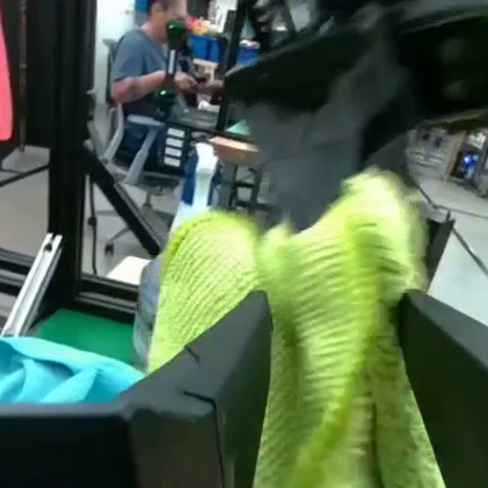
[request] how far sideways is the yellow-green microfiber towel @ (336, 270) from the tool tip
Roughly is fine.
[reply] The side-to-side move that centers the gripper on the yellow-green microfiber towel is 1 mm right.
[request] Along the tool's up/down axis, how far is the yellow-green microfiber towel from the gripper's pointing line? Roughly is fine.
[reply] To line the gripper up with the yellow-green microfiber towel in its own frame, it must move 13 mm up.
